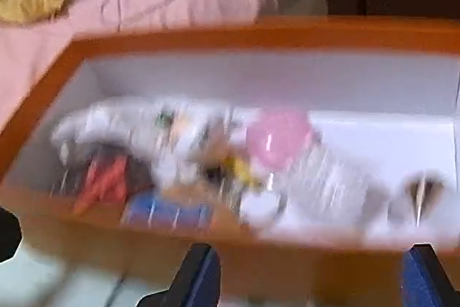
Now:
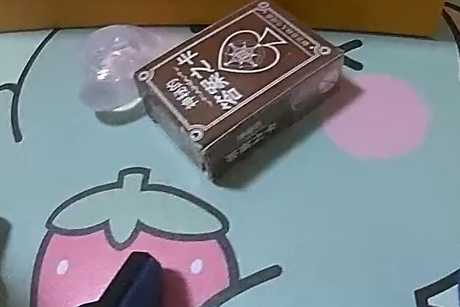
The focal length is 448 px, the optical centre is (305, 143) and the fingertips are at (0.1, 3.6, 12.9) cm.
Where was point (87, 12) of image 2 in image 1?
[153, 266]
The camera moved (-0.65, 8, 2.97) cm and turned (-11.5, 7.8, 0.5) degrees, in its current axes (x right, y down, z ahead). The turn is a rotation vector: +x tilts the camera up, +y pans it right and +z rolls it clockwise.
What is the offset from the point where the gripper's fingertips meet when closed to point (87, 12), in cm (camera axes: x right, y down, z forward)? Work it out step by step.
Same point in image 1: (153, 266)
Lens distortion: too large to triangulate
Depth ≈ 17.0 cm
Right of the camera ≈ -9.3 cm
Down from the camera ≈ -5.6 cm
From the fingertips = (right, down, depth) - fingertips = (-9.3, -5.6, 17.0) - (0.1, 3.6, 12.9) = (-9.4, -9.2, 4.1) cm
Would the fingertips close on that exact spot? no
